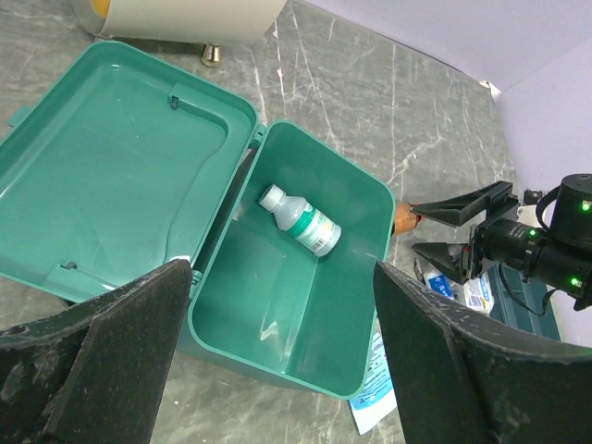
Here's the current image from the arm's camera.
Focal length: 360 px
Depth estimate for the white bottle near [299, 217], please. I need it in m. Digits only.
0.412
How far do I shift left or right to line up with the white bottle near [299, 217]? I need it in m. Digits only. Count right as positive.
+0.001
